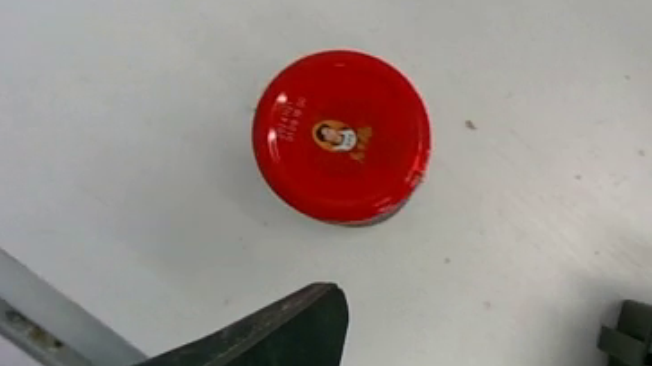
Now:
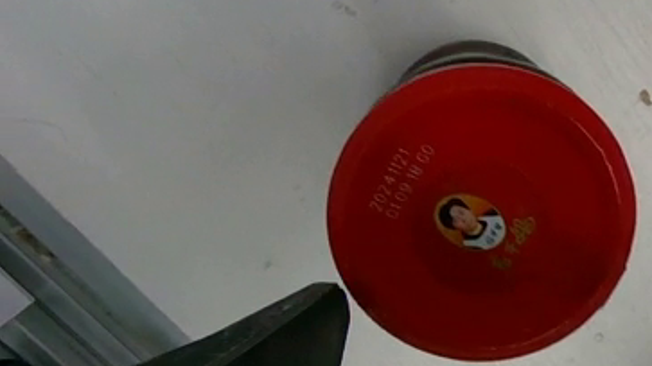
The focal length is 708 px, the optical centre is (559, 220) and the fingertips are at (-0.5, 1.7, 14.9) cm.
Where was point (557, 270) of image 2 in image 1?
[388, 156]
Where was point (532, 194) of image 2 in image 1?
[369, 114]
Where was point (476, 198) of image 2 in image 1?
[336, 121]
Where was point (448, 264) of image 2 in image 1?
[326, 163]
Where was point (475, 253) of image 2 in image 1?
[340, 153]
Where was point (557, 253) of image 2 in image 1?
[386, 146]
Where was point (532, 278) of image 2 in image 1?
[376, 164]
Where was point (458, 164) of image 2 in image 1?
[323, 104]
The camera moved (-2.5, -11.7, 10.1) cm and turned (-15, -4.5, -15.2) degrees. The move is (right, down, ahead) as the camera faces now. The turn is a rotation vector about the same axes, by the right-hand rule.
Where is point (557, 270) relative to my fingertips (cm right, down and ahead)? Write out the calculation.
Same point in image 1: (388, 156)
Lens distortion: small
Corrected for the turn = (388, 156) rotated by (15, 4.5, 15.2) degrees = (485, -74)
Shift in y = -74 - 270 = -344 px
Pixels from centre = -74 - 220 = -294 px
Depth = (focal length * move down - pixels from centre * move ahead) / shift = (708 * (-11.7) - (-294) * 10.1) / (-344) = (-8283.6 - (-2969.4)) / (-344) = -5314.2 / (-344) = 15.4 cm
Right of the camera = (x - centre x) * depth / focal length = (557 - 559) * 15.4 / 708 = 0.0 cm
Down from the camera = (y - centre y) * depth / focal length = (270 - 220) * 15.4 / 708 = 1.1 cm
Offset = (right, down, depth) - fingertips = (0.0, 1.1, 15.4) - (-0.5, 1.7, 14.9) = (0.5, -0.6, 0.5) cm
If I closed now, would that point be between the fingertips? maybe
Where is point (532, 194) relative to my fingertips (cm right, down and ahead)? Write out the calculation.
Same point in image 1: (369, 114)
Lens distortion: small
Corrected for the turn = (369, 114) rotated by (15, 4.5, 15.2) degrees = (476, -126)
Shift in y = -126 - 194 = -320 px
Pixels from centre = -126 - 220 = -346 px
Depth = (focal length * move down - pixels from centre * move ahead) / shift = (708 * (-11.7) - (-346) * 10.1) / (-320) = (-8283.6 - (-3494.6)) / (-320) = -4789 / (-320) = 15.0 cm
Right of the camera = (x - centre x) * depth / focal length = (532 - 559) * 15.0 / 708 = -0.6 cm
Down from the camera = (y - centre y) * depth / focal length = (194 - 220) * 15.0 / 708 = -0.6 cm
Offset = (right, down, depth) - fingertips = (-0.6, -0.6, 15.0) - (-0.5, 1.7, 14.9) = (-0.1, -2.3, 0.1) cm
If I closed now, would that point be between the fingertips? no
